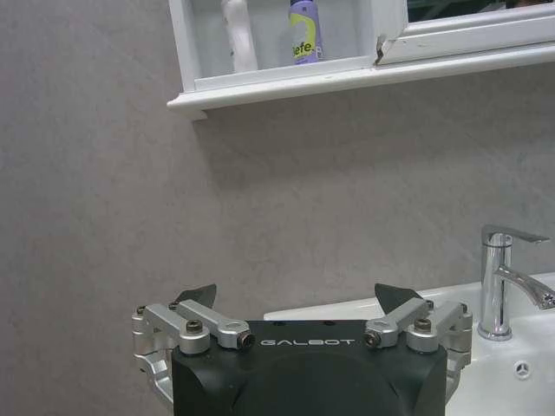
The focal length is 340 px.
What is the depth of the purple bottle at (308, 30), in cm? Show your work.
Real span ≈ 4.0 cm
Opposite edges: (293, 32), (319, 29)
Span in pixels = √((319 - 293)² + (32 - 29)²) = 26 px
Depth = focal length × real span / span in pixels = 340 × 4.0 / 26 = 52.3 cm
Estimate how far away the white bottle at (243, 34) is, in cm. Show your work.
Real span ≈ 3.4 cm
Opposite edges: (229, 37), (251, 33)
Span in pixels = √((251 - 229)² + (37 - 33)²) = 22 px
Depth = focal length × real span / span in pixels = 340 × 3.4 / 22 = 52.5 cm
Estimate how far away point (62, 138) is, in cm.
59.1
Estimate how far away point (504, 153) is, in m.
0.606
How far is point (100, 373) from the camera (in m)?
0.662
